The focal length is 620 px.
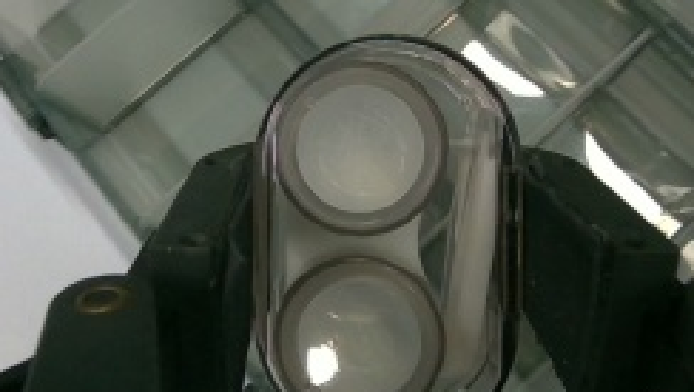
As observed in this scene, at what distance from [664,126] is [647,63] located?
19mm

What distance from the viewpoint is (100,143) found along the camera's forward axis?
0.200 meters

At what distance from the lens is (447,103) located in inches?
3.12

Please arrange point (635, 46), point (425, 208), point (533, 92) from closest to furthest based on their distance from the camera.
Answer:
point (425, 208) → point (635, 46) → point (533, 92)

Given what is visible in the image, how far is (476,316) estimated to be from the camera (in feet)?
0.263

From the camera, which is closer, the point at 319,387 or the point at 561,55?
the point at 319,387

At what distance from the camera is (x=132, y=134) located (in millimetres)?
199

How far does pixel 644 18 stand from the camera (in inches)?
6.90

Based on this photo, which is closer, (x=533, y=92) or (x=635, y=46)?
(x=635, y=46)

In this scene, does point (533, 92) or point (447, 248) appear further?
point (533, 92)

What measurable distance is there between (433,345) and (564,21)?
14.5 cm

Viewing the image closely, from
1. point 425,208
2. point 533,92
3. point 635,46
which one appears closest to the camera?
point 425,208

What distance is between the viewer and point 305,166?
0.259ft

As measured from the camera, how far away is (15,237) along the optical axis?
0.648 feet

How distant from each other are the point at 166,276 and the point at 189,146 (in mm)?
133

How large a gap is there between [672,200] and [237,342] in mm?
149

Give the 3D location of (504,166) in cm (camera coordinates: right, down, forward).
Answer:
(2.0, -0.4, 8.1)

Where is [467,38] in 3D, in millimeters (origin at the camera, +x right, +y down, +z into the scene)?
(38, -50, 192)

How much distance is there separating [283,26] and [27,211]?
0.103 metres

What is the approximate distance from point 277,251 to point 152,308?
22mm

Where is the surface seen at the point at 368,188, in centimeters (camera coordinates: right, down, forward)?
(0.3, -0.1, 7.8)

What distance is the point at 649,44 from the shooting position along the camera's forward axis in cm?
17.1

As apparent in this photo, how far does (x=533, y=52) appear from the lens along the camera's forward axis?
0.190m
